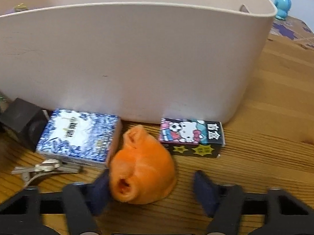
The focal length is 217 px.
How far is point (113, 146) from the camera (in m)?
0.17
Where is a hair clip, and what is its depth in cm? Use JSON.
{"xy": [45, 168], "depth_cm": 15.0}
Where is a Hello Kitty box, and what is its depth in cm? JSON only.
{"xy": [191, 136], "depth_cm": 16.3}
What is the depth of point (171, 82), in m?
0.14
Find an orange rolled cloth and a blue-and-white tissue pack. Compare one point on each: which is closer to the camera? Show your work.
Orange rolled cloth: pixel (142, 166), depth ≈ 13.5 cm
Blue-and-white tissue pack: pixel (77, 134), depth ≈ 16.4 cm
Compare the depths: 13.5 < 16.4
Closer to the camera: orange rolled cloth
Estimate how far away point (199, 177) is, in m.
0.12
